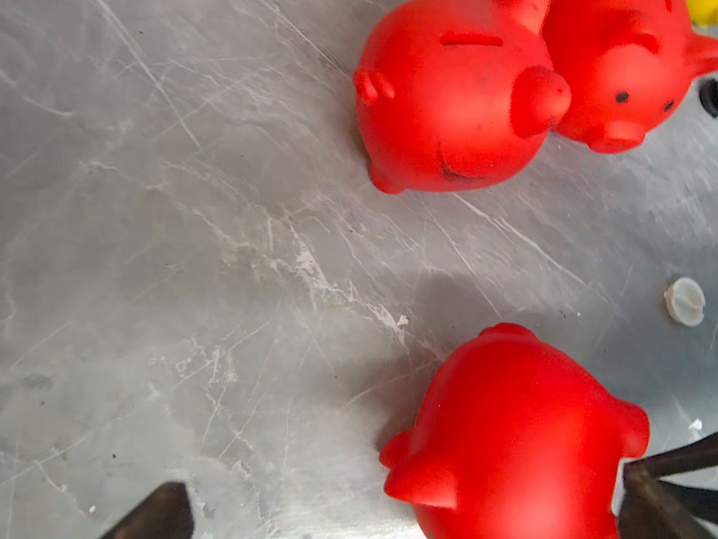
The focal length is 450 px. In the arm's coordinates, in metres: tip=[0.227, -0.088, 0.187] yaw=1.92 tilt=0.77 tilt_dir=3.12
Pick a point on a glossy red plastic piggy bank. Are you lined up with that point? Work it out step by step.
Glossy red plastic piggy bank: at (460, 92)
Where the gripper would land if lowered straight down: (306, 419)
Offset right in the picture: about 0.054 m
Offset up in the picture: about 0.148 m
Picture right, in the arm's axes = (cos(yaw), sin(yaw)) = (cos(1.92), sin(1.92)) = (-0.342, 0.940)
Picture up, in the arm's axes = (-sin(yaw), cos(yaw)) = (-0.940, -0.342)
Move = offset right * picture right + offset up * picture up = 0.054 * (-0.342, 0.940) + 0.148 * (-0.940, -0.342) = (-0.158, 0.000) m
Goal = tip + move = (0.227, -0.088) + (-0.158, 0.000) = (0.069, -0.088) m
Distance to move = sqrt((-0.158)^2 + 0.000^2) = 0.158 m
Lined up (within 0.02 m)? 0.158 >= 0.02, so no
